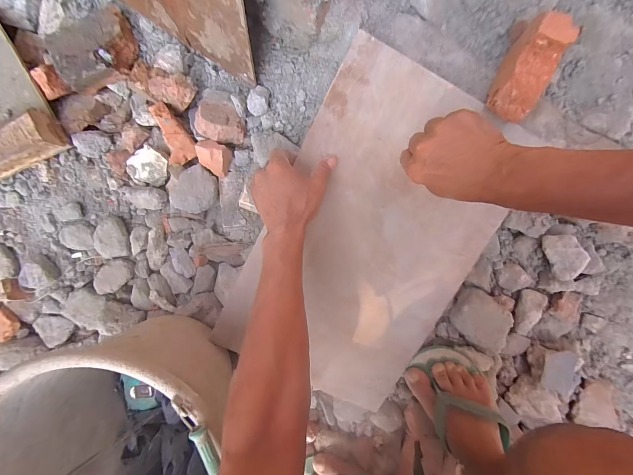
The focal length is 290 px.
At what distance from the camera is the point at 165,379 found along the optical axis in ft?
0.96

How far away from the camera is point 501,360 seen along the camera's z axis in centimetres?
48.8

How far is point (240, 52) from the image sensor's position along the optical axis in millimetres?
373

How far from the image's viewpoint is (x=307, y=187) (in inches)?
13.38

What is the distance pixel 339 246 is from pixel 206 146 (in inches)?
9.83

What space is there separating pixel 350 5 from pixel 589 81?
34.9 cm

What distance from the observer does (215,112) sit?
420 millimetres

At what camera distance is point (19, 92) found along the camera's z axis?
45.0 centimetres

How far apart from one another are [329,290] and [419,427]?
28.3 cm

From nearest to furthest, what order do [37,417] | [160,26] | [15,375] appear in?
[15,375]
[37,417]
[160,26]

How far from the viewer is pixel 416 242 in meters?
0.42

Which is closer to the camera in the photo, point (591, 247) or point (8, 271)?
point (591, 247)

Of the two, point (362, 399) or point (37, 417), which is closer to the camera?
point (37, 417)

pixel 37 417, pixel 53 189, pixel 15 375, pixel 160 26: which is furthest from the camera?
pixel 53 189

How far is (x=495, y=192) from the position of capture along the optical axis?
0.26 metres

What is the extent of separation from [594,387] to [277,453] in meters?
0.54

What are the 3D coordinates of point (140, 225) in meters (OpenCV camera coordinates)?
(-0.301, -0.020, 0.499)

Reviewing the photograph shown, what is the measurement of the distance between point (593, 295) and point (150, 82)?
2.440 ft

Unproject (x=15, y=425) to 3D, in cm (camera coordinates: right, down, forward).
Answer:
(-33.7, 21.1, 32.6)

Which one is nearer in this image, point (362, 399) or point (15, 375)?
point (15, 375)

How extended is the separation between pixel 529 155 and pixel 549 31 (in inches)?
7.86

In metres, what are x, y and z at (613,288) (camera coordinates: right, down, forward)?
(0.456, 0.079, 0.447)

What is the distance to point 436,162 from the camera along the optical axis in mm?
283
